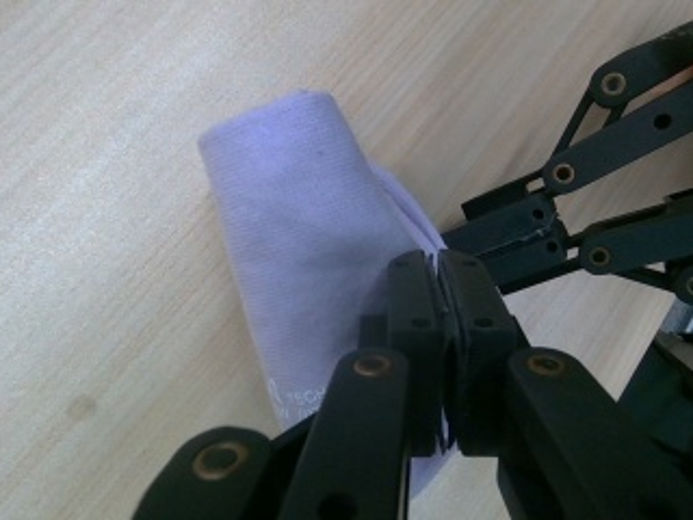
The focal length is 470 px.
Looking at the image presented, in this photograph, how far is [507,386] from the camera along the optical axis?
68mm

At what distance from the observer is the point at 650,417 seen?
0.932 feet

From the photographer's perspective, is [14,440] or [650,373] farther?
[650,373]

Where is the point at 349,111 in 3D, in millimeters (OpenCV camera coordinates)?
(1, -45, 141)

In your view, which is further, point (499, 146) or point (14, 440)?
point (499, 146)

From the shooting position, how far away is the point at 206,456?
58 millimetres

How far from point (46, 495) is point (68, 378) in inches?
1.15

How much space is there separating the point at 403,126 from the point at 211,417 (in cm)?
10.2

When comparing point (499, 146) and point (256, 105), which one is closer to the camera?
point (256, 105)

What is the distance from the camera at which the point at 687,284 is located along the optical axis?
0.348 ft

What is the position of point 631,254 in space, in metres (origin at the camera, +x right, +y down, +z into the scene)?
(0.069, -0.001, 0.109)

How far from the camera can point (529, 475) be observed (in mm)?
67

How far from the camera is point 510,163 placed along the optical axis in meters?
0.159

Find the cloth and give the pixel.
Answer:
(295, 237)

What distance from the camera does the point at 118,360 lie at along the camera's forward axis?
0.126 metres

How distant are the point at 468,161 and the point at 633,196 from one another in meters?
0.075

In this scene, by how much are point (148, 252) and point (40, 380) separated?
40mm

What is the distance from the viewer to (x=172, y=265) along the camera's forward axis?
0.422ft
